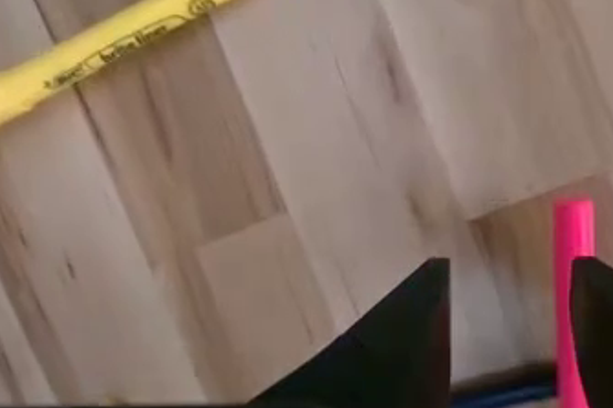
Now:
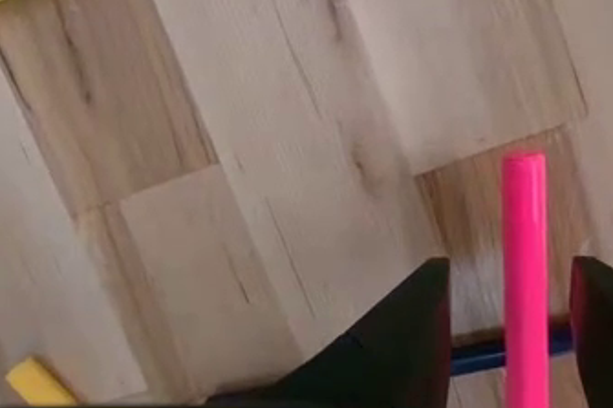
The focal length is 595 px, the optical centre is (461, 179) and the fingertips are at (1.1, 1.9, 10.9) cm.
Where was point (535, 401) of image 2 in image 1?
out of view
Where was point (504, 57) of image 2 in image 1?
[548, 114]
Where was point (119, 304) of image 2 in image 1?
[192, 344]
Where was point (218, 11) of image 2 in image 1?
[289, 76]
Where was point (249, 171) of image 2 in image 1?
[315, 218]
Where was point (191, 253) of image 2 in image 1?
[260, 293]
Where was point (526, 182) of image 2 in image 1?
[574, 220]
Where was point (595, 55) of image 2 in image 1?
out of view
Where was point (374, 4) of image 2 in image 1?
[429, 68]
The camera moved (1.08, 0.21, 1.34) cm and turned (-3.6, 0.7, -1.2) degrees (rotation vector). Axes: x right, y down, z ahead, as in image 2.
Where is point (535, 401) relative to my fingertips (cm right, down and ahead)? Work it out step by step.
Same point in image 1: out of view, so can't triangulate
Depth ~ 12.1 cm
Right of the camera = (x - centre x) * depth / focal length = (535 - 461) * 12.1 / 595 = 1.5 cm
Down from the camera = (y - centre y) * depth / focal length = (401 - 179) * 12.1 / 595 = 4.5 cm
Offset = (right, down, depth) - fingertips = (1.5, 4.5, 12.1) - (1.1, 1.9, 10.9) = (0.4, 2.6, 1.2) cm
Between the fingers? no
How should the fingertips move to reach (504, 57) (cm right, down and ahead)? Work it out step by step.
Same point in image 1: (548, 114)
Lens distortion: small
Corrected for the turn = (548, 114) rotated by (3.6, -0.7, 1.2) degrees = (543, 78)
Shift in x = 543 - 504 = 39 px
Pixels from centre = 543 - 461 = 82 px
Depth = (focal length * move right - pixels from centre * move ahead) / shift = (595 * 1.08 - 82 * 1.34) / 39 = (642.6 - 109.88) / 39 = 532.72 / 39 = 13.7 cm
Right of the camera = (x - centre x) * depth / focal length = (504 - 461) * 13.7 / 595 = 1.0 cm
Down from the camera = (y - centre y) * depth / focal length = (57 - 179) * 13.7 / 595 = -2.8 cm
Offset = (right, down, depth) - fingertips = (1.0, -2.8, 13.7) - (1.1, 1.9, 10.9) = (-0.1, -4.7, 2.8) cm
Between the fingers? no
